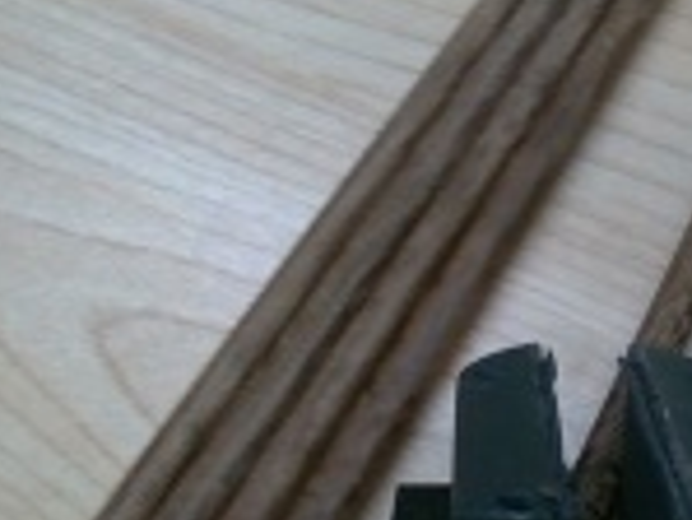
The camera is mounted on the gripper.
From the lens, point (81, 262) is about 139 millimeters away.
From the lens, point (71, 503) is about 124 millimeters away.
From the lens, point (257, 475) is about 116 millimeters away.
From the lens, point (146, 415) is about 127 millimeters away.
